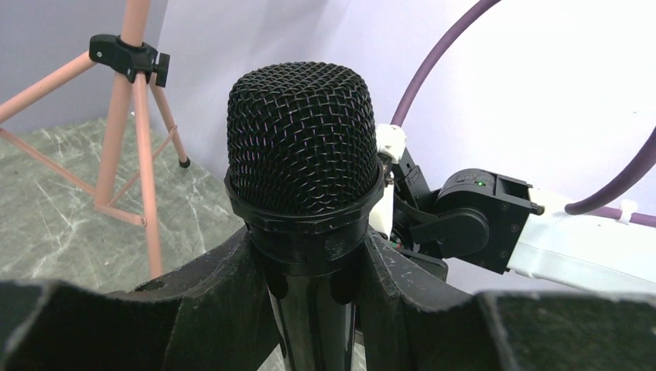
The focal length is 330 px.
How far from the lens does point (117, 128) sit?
0.383m

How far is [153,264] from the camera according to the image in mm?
364

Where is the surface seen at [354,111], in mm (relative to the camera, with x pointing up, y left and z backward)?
(21, -7, -91)

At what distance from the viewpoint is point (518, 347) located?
0.109ft

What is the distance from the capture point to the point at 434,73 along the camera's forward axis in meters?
0.493

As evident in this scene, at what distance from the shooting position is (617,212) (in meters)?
0.225

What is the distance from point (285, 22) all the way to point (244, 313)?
21.16 inches

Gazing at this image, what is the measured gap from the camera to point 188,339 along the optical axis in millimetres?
64

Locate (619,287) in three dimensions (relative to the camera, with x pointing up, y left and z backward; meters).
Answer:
(-0.069, -0.201, -0.228)

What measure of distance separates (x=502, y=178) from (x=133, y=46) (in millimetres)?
364

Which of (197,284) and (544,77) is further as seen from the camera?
(544,77)

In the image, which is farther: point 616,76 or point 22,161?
point 22,161

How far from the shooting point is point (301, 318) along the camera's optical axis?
120 millimetres

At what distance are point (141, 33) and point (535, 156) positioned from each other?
1.720 ft

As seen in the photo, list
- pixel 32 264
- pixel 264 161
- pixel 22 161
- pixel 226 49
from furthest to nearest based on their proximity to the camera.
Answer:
pixel 226 49
pixel 22 161
pixel 32 264
pixel 264 161

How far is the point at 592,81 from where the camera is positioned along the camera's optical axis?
1.426 feet

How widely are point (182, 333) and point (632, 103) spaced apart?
1.894 ft

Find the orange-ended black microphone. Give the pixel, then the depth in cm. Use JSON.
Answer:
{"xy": [302, 139], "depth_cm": 8.6}
